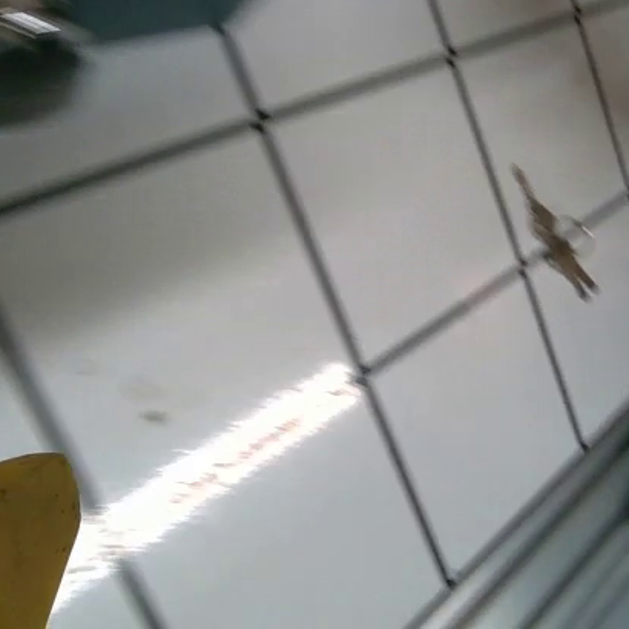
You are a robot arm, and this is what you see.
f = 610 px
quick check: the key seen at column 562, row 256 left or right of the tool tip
Pretty sure it's right.
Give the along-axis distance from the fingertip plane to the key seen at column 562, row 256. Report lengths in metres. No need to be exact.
That'd be 0.20 metres.
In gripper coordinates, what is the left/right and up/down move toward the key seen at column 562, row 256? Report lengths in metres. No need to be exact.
Move 0.10 metres to the right and 0.06 metres down.
